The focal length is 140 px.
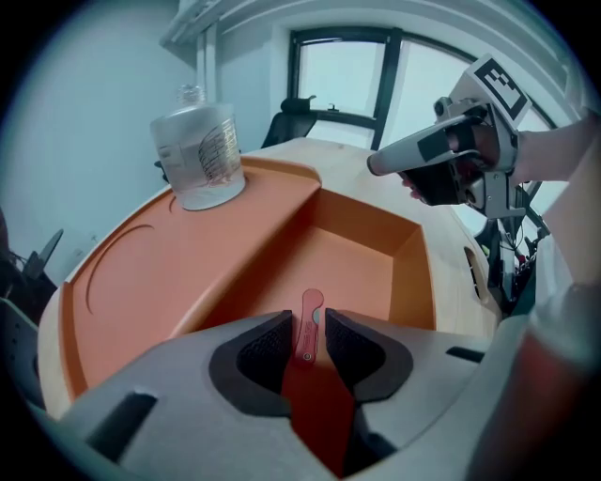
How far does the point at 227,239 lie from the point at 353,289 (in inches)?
4.55

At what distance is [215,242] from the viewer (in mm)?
77

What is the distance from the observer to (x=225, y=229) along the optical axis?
84mm

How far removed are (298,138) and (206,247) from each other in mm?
885

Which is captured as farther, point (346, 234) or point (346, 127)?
point (346, 127)

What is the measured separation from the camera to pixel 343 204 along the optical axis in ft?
0.463

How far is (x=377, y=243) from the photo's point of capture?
0.509 ft

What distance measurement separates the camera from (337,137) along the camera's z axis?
3.873 feet

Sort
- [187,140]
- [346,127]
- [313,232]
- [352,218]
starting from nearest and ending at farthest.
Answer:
1. [187,140]
2. [352,218]
3. [313,232]
4. [346,127]

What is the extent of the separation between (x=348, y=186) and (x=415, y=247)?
21.8cm

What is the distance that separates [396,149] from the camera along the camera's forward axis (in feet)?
0.315

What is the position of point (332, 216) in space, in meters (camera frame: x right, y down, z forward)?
(0.032, -0.028, 0.157)

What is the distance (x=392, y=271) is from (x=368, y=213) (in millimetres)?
72

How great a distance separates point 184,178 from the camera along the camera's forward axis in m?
0.078

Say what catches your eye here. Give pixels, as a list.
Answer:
- red utility knife (310, 306)

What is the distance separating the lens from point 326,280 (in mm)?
133

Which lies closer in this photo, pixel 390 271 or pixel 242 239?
pixel 242 239

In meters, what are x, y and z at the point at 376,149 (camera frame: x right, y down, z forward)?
(0.634, -0.808, 1.050)
